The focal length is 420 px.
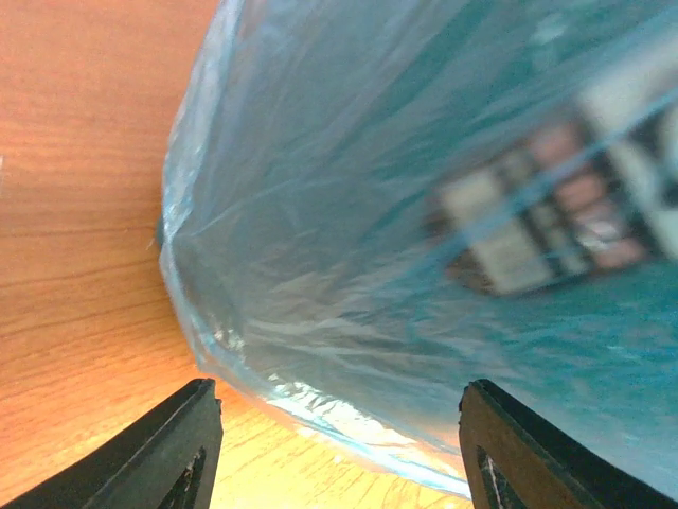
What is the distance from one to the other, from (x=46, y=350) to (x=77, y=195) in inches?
2.66

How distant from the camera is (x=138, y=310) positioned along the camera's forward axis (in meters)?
0.182

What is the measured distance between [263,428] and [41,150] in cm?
16.1

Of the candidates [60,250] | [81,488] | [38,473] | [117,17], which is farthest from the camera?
[117,17]

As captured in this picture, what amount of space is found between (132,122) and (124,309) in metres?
0.098

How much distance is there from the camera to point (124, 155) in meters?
0.202

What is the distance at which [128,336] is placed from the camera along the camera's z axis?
175 millimetres

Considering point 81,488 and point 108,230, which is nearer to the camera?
point 81,488

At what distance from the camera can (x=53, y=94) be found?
7.38 inches

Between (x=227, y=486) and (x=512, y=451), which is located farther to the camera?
(x=227, y=486)

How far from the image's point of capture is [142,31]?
234 mm

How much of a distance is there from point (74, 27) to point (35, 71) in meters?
0.038

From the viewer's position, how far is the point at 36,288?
0.158 m

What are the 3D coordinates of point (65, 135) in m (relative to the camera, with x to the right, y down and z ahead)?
(-0.122, -0.054, 0.185)

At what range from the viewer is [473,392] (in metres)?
0.086

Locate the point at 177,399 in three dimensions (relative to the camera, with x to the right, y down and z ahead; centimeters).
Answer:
(-3.0, 2.8, 7.9)

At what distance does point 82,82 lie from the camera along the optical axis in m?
0.199
